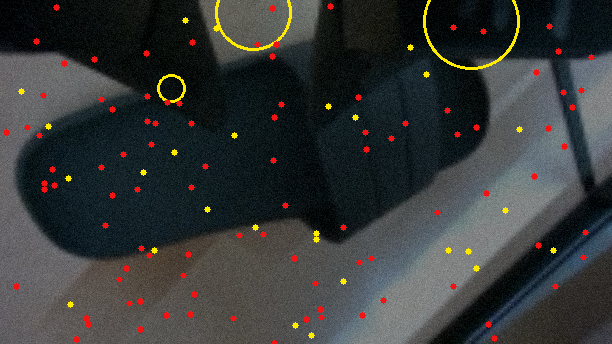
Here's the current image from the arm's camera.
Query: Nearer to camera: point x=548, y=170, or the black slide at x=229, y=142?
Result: In the depth comparison of point x=548, y=170 and the black slide at x=229, y=142, the closer one is the black slide at x=229, y=142.
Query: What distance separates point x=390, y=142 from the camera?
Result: The depth of point x=390, y=142 is 13 centimetres.
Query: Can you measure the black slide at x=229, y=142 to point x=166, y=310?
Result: Going straight from the black slide at x=229, y=142 to point x=166, y=310 covers 14 centimetres.
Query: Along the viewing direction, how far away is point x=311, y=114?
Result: Measured from the camera, point x=311, y=114 is 10 centimetres away.
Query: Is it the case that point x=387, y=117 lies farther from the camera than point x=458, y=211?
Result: no
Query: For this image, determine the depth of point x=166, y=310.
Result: Seen from the camera, point x=166, y=310 lies at a depth of 21 centimetres.
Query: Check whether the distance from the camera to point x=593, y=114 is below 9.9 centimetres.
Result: no
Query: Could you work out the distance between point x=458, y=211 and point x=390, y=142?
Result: Point x=458, y=211 and point x=390, y=142 are 15 centimetres apart.
